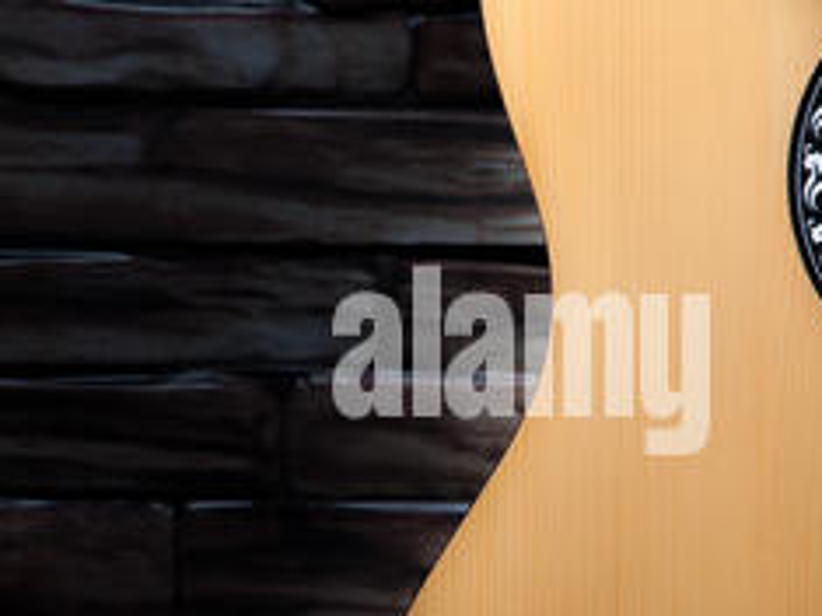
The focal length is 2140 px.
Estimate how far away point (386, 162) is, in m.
0.66
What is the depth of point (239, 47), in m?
0.66
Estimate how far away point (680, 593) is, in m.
0.55
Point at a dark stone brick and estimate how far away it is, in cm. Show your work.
Position in the image: (306, 565)
Endpoints: (183, 575), (438, 554)
Apparent span = √((438 − 183)² + (575 − 554)²) = 256 px
True span ≈ 8.0 cm
Depth = focal length × true span / apparent span = 2140 × 8.0 / 256 = 66.9 cm
